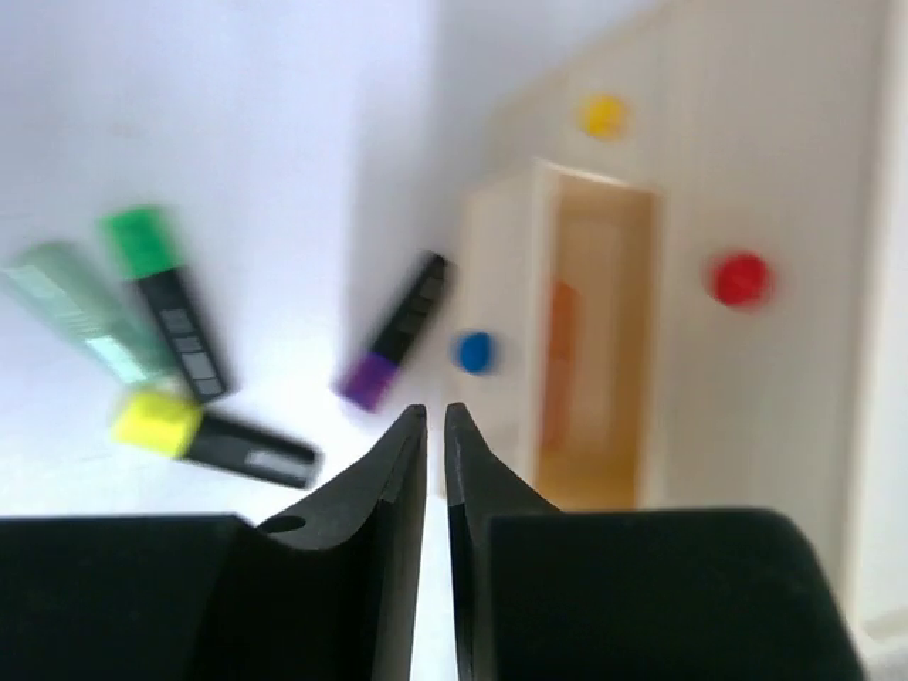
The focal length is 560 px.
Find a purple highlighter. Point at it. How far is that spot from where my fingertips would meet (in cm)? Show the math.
Where the fingertips would meet: at (437, 417), depth: about 14.9 cm
Purple highlighter: at (363, 386), depth: about 32.6 cm
Ahead = object depth - fingertip depth = 32.6 - 14.9 = 17.7 cm
Right of the fingertips: about -4.9 cm
Down from the fingertips: about 0.5 cm
Total distance = sqrt(ahead^2 + right^2 + down^2) = sqrt(17.7^2 + (-4.9)^2 + 0.5^2) = 18.4 cm
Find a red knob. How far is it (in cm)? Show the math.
Location: (742, 277)
Opposite edges: (742, 251), (742, 307)
Size in pixels = 307 - 251 = 56 px
True size: about 1.9 cm
Depth = focal length * true size / size in pixels = 560 * 1.9 / 56 = 19.0 cm
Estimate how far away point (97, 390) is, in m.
0.28
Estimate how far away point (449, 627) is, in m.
0.38
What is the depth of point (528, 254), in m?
0.21
